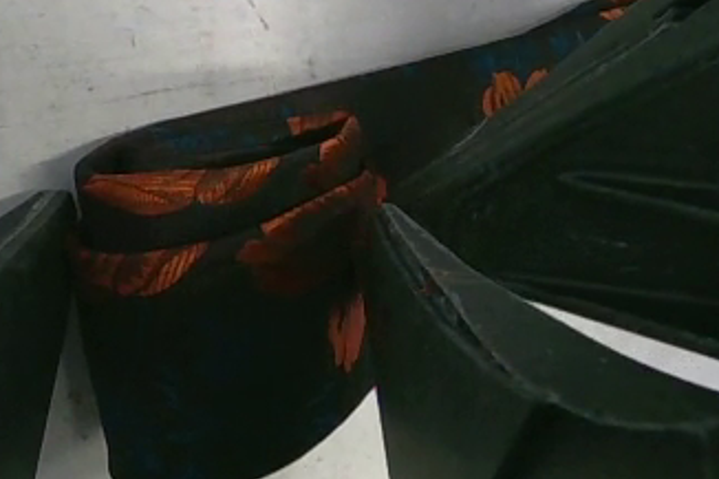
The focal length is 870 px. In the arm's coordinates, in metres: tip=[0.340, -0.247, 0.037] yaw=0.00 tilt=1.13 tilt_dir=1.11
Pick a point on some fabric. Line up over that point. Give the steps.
Fabric: pixel (221, 219)
Spot straight below the gripper: (215, 217)
Offset right in the picture ≈ -0.006 m
Offset up in the picture ≈ 0.001 m
Picture right, in the arm's axes = (cos(yaw), sin(yaw)) = (cos(0.00), sin(0.00)) = (1.000, 0.000)
Picture up, in the arm's axes = (-sin(yaw), cos(yaw)) = (0.000, 1.000)
Move = offset right · picture right + offset up · picture up = -0.006 · (1.000, 0.000) + 0.001 · (0.000, 1.000) = (-0.006, 0.001) m
Target = tip + move = (0.340, -0.247) + (-0.006, 0.001) = (0.334, -0.246) m
Length of the move = √((-0.006)² + 0.001²) = 0.006 m
Already lined up (within 0.02 m)? 0.006 < 0.02, so yes
